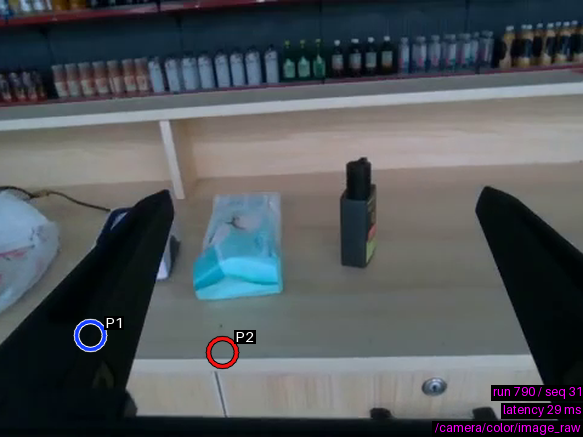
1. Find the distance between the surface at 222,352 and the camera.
About 0.458 m
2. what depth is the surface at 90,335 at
About 0.072 m
